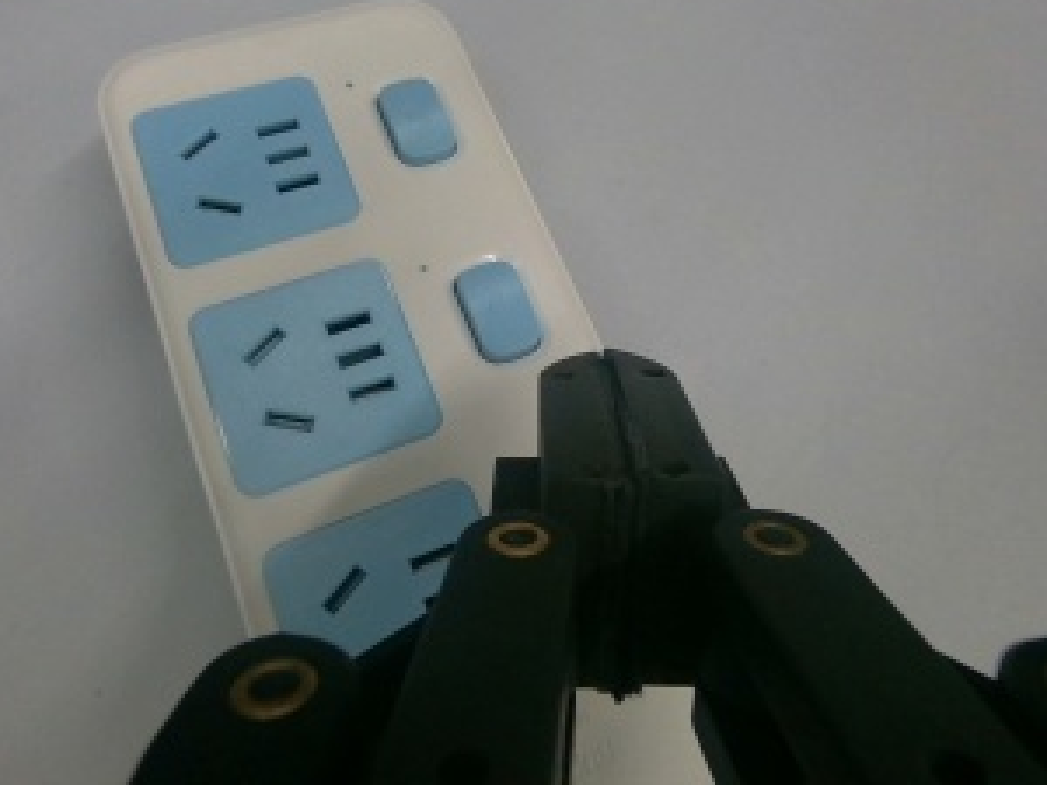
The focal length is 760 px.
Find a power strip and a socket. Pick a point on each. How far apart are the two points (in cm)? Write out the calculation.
Power strip: at (368, 305), depth: about 13.3 cm
Socket: at (322, 395), depth: about 12.7 cm
Gap in the image plane: about 1.7 cm
Depth gap = 13.3 - 12.7 = 0.6 cm
Total distance = sqrt(gap in the image plane^2 + depth gap^2) = sqrt(1.7^2 + 0.6^2) = 1.8 cm
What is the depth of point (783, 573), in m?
0.07
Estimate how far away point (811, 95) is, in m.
0.20
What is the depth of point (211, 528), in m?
0.14
